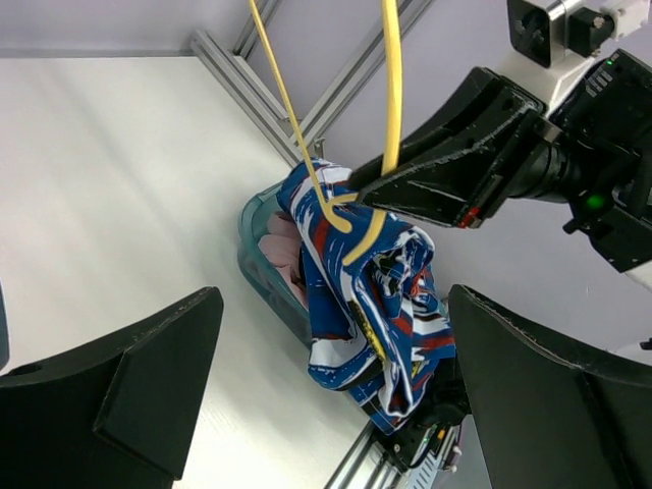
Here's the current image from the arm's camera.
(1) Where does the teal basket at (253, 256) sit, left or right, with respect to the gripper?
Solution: left
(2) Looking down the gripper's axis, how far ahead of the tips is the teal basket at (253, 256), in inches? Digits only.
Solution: 9.4
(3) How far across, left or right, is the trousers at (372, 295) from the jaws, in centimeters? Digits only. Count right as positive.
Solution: +4.1
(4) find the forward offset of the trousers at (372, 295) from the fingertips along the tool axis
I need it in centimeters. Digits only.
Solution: 15.0
